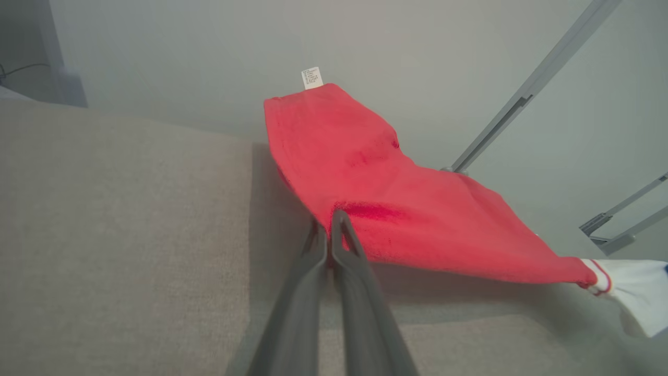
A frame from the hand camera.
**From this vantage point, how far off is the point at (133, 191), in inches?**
7.3 in

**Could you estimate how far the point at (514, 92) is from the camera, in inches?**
25.6 in

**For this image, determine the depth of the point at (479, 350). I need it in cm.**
20.8 cm

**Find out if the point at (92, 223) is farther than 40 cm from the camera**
nope

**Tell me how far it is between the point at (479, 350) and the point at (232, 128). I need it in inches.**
24.6 in

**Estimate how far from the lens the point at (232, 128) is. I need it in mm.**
616 mm

